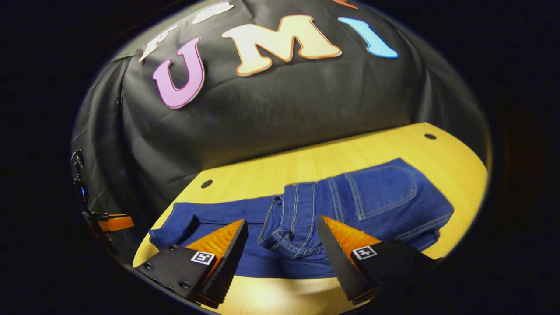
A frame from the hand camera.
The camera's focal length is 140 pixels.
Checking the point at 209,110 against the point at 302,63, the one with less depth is the point at 302,63.
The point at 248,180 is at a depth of forty-five centimetres.
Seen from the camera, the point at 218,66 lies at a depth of thirty-two centimetres.
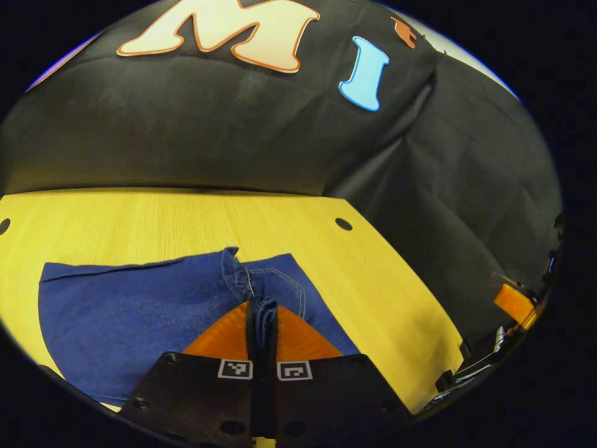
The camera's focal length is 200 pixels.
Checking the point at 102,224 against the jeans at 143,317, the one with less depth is the jeans at 143,317.
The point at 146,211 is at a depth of twenty-nine centimetres.
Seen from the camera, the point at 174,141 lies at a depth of twenty-nine centimetres.
